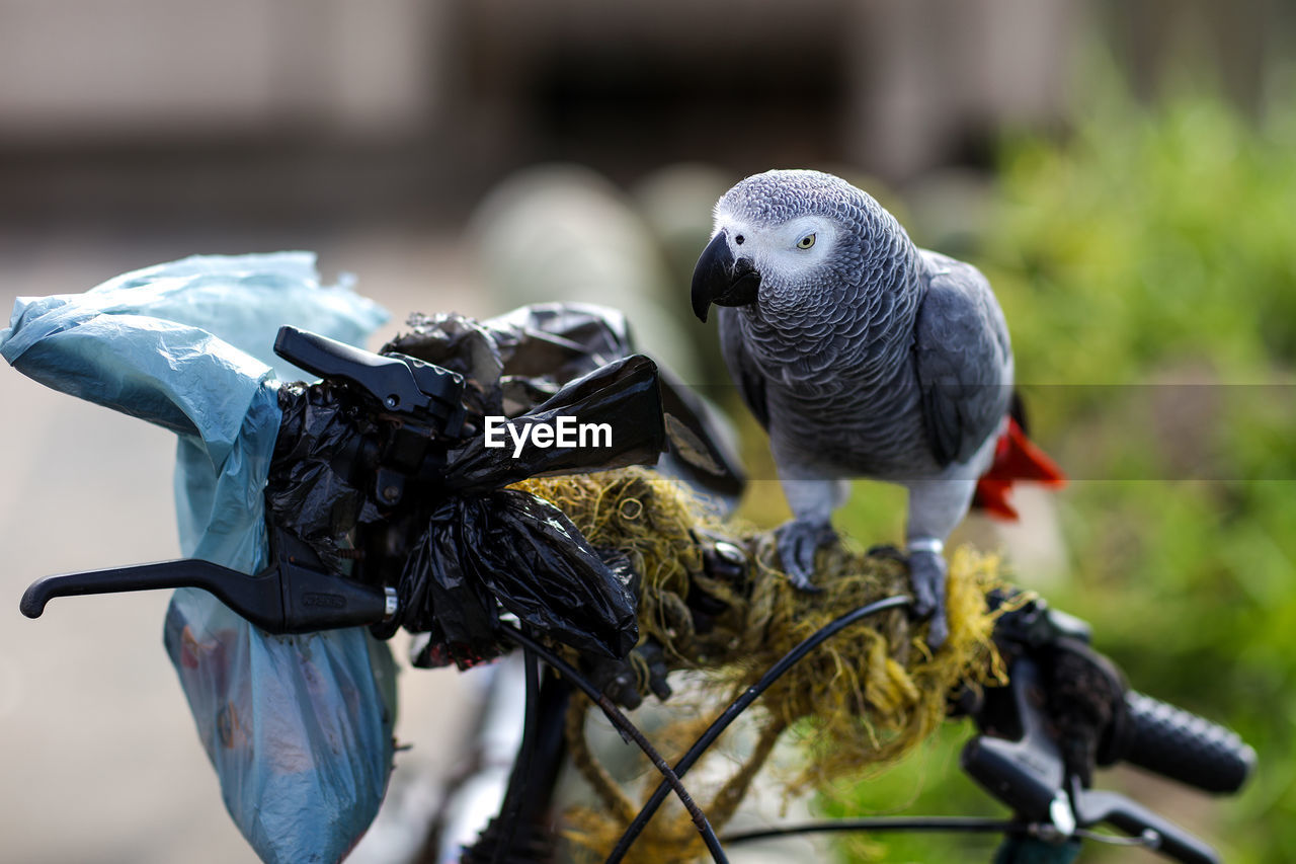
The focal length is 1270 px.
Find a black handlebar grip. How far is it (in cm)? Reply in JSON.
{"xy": [1185, 747], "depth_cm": 79.8}
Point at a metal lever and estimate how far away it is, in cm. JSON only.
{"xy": [241, 592], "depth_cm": 63.2}
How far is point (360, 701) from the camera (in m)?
0.688
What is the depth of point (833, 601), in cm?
75.2
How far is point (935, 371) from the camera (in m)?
0.780
